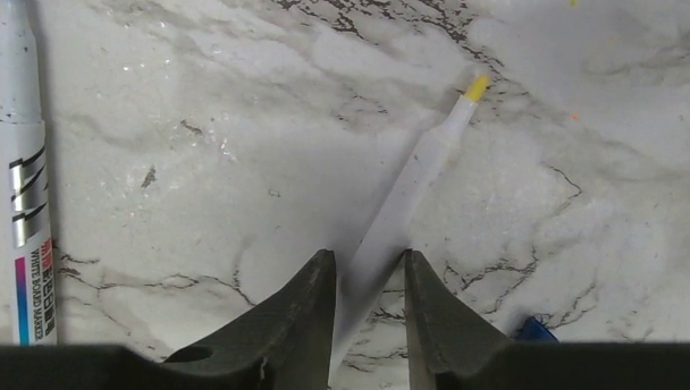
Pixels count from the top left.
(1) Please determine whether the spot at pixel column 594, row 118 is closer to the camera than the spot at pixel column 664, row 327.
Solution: yep
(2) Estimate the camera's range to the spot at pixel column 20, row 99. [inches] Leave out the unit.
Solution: 5.1
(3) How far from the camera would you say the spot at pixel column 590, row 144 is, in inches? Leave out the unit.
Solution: 5.6
